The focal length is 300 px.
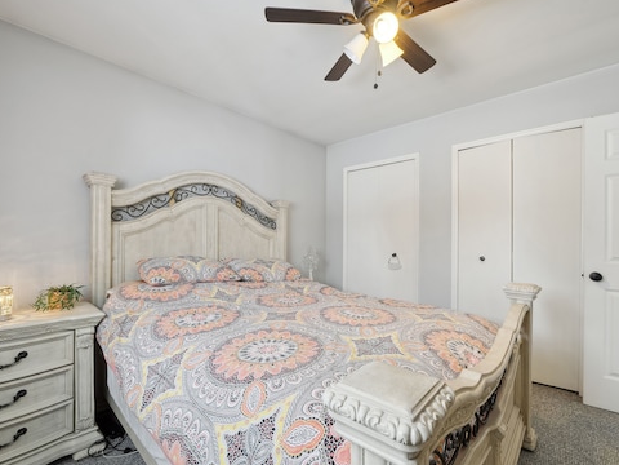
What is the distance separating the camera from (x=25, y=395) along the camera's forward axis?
1503 millimetres

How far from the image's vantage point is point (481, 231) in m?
2.70

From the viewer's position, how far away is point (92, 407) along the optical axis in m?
1.68

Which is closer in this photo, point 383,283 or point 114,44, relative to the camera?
point 114,44

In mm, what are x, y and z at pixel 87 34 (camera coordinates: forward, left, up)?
(2056, 1426, 1263)

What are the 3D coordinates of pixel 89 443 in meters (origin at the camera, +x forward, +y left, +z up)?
(1.64, 1.22, -1.18)

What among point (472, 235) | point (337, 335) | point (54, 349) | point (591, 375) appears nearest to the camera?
point (337, 335)

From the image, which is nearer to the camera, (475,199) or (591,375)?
(591,375)

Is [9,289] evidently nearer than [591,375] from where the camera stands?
Yes

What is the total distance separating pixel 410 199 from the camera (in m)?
3.21

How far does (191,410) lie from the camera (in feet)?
3.07

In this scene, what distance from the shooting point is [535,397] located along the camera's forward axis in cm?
217

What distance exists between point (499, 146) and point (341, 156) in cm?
180

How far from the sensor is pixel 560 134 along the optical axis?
2.36 meters

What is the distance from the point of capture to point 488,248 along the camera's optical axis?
266 cm

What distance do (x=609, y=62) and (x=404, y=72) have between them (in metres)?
1.44

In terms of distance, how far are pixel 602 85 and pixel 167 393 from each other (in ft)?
11.0

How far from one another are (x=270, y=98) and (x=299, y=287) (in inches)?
67.3

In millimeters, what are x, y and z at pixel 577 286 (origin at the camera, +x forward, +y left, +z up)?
(2238, -2122, -433)

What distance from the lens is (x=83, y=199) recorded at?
2.18 meters

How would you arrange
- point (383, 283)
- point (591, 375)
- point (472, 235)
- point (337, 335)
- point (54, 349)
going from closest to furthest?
point (337, 335) < point (54, 349) < point (591, 375) < point (472, 235) < point (383, 283)

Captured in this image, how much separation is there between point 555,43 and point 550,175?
0.96 m

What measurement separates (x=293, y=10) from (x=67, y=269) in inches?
83.9
